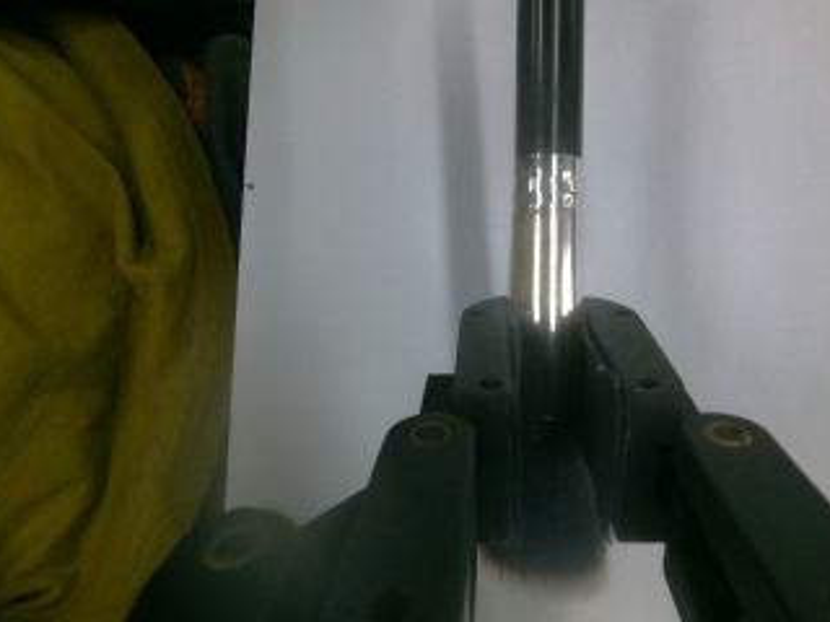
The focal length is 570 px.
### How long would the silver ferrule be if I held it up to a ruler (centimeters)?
2.6

